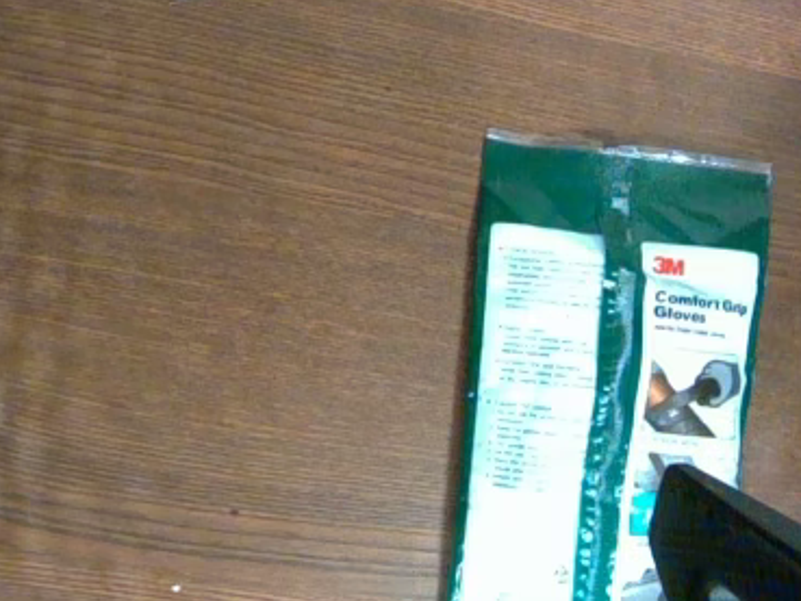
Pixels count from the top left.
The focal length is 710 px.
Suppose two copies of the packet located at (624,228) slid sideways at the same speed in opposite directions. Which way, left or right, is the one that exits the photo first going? right
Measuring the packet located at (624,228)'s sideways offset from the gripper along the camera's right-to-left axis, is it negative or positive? negative
